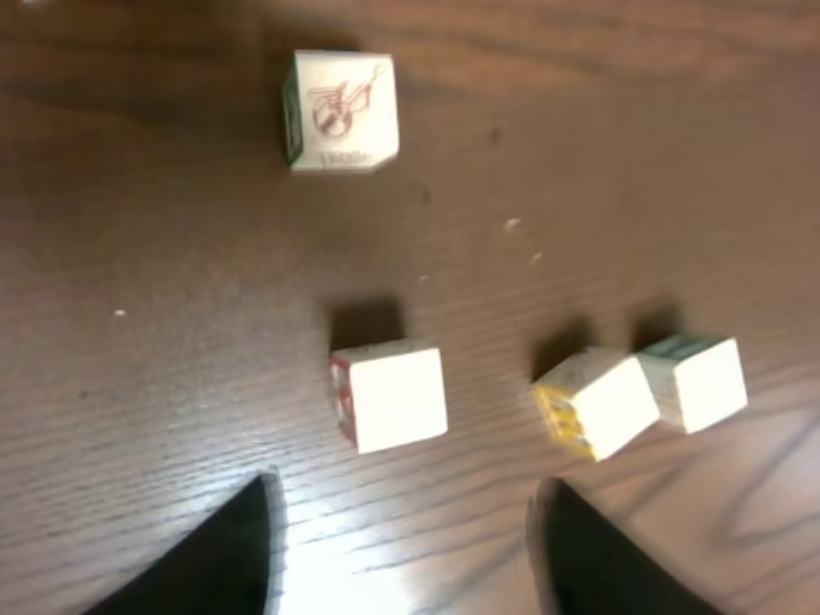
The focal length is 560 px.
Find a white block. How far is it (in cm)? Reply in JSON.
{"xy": [691, 364], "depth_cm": 22.7}
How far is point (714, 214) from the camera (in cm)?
26.6
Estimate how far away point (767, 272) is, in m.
0.281
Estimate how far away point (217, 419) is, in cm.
18.9
